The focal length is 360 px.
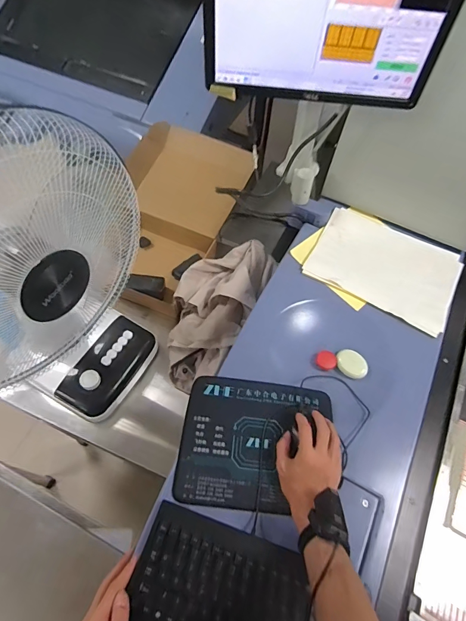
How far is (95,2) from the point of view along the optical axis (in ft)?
5.03

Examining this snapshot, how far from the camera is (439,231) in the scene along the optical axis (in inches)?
32.92

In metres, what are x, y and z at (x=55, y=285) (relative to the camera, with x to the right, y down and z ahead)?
(-0.285, -0.040, 0.584)

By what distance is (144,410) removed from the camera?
3.034 feet

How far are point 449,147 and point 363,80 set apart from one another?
293 mm

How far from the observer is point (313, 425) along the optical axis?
1.922 ft

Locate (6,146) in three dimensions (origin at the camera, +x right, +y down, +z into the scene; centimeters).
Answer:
(-35.8, -26.0, 57.3)

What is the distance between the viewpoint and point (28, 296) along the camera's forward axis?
54.7 cm

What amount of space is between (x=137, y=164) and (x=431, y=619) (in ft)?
4.15

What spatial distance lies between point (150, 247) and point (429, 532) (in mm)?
984

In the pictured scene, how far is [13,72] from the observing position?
138.5 cm

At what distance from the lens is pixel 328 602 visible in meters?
0.39

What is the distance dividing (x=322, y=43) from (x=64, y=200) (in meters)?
0.52

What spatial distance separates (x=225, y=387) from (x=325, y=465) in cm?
21.1

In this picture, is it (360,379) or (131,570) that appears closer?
(131,570)

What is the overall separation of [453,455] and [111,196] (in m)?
0.79

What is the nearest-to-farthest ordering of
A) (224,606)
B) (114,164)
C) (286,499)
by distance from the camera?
(224,606), (286,499), (114,164)

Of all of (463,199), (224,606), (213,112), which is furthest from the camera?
(213,112)

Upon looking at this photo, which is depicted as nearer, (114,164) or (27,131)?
(27,131)

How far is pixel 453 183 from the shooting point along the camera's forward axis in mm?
780

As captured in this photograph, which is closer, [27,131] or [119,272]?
[27,131]

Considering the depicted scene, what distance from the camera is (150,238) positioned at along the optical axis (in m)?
1.16

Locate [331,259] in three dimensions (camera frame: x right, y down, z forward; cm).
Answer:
(22.2, -11.5, 81.2)
